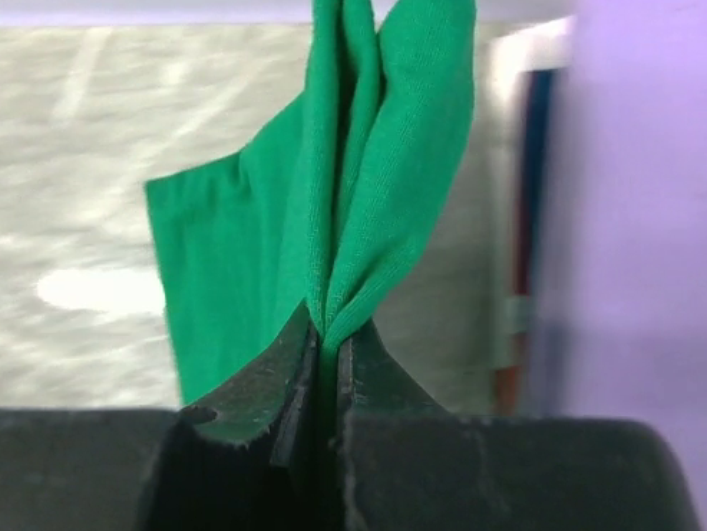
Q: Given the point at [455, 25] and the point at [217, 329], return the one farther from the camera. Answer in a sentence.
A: From the camera's viewpoint, the farther of the point at [455, 25] and the point at [217, 329] is the point at [217, 329].
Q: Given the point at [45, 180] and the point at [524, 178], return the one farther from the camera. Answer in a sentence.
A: From the camera's viewpoint, the farther of the point at [45, 180] and the point at [524, 178] is the point at [45, 180].
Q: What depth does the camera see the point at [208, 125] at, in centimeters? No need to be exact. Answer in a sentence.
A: Seen from the camera, the point at [208, 125] lies at a depth of 30 cm.
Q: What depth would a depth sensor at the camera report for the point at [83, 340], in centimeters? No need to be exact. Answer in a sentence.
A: Relative to the camera, the point at [83, 340] sits at a depth of 31 cm.
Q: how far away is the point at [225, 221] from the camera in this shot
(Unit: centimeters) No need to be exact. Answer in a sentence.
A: Relative to the camera, the point at [225, 221] sits at a depth of 29 cm.
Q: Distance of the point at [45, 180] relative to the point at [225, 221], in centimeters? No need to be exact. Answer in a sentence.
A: Measured point to point, the point at [225, 221] and the point at [45, 180] are 11 cm apart.
